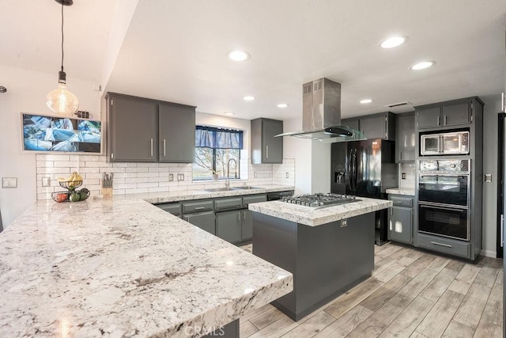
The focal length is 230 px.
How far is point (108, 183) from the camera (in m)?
2.922
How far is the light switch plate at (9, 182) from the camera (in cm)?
252.7
